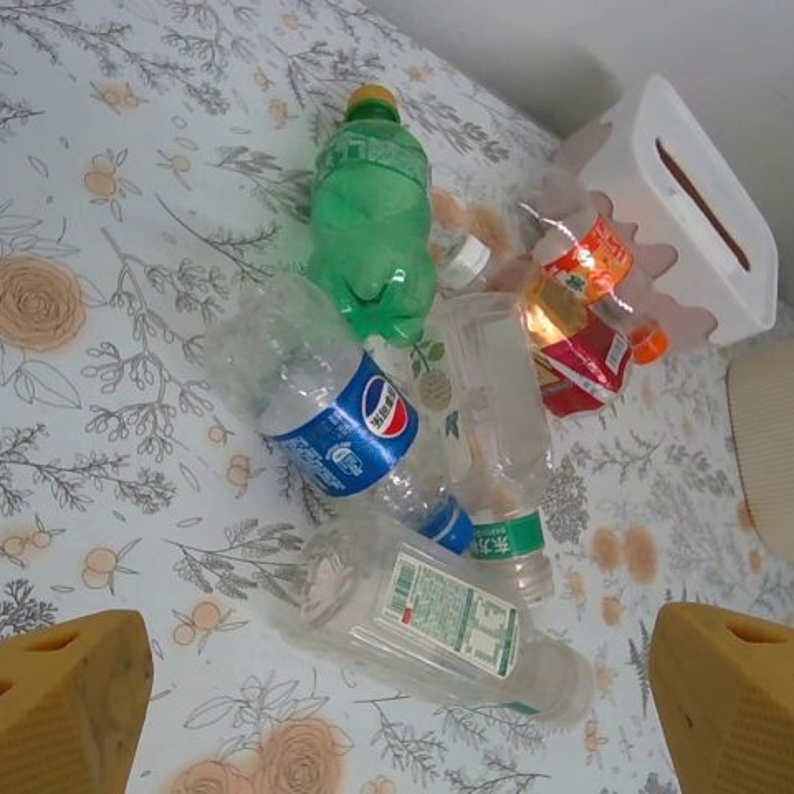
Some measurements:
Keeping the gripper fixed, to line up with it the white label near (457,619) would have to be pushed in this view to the left.
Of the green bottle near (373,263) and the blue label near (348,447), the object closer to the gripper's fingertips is the blue label.
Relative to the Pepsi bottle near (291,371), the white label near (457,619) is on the right in the image.
